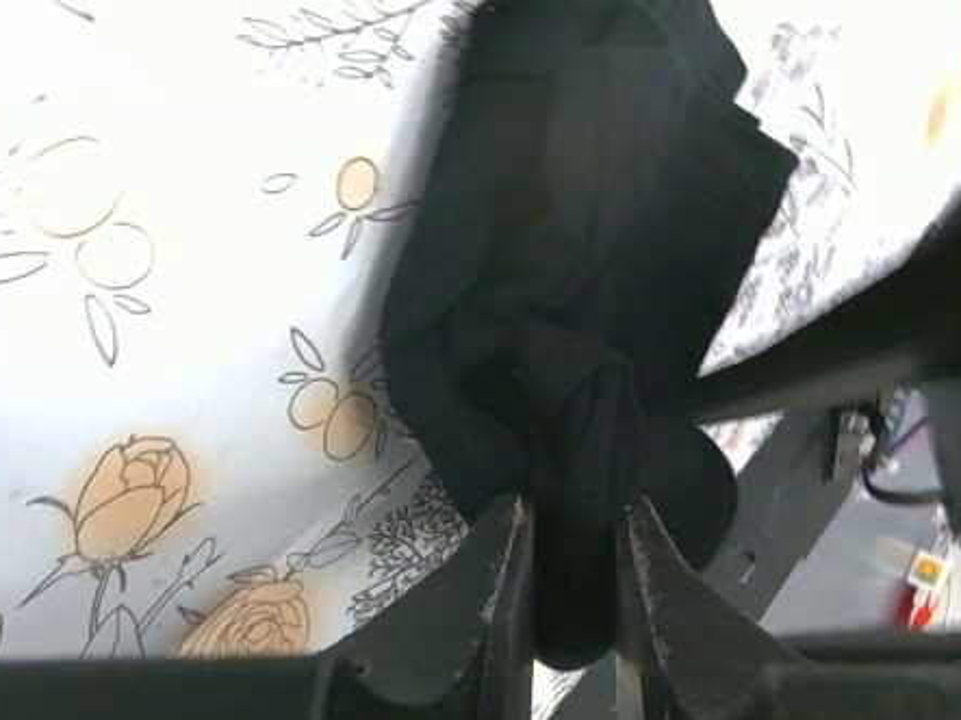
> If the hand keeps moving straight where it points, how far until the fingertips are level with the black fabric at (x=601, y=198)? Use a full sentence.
The forward distance from the fingertips along the gripper's pointing direction to the black fabric at (x=601, y=198) is 4.3 cm.
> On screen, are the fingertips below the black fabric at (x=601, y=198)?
Yes.
